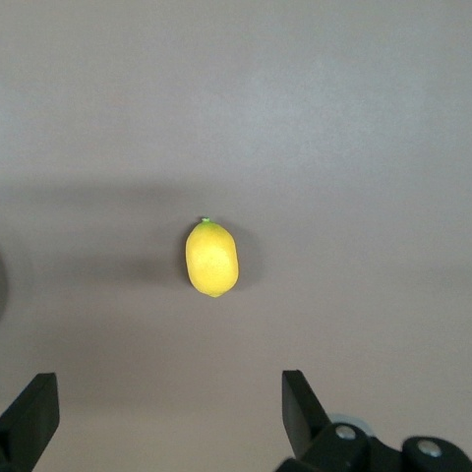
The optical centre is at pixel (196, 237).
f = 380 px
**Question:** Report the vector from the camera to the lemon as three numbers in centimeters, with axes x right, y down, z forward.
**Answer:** 1.5, 1.0, 41.9

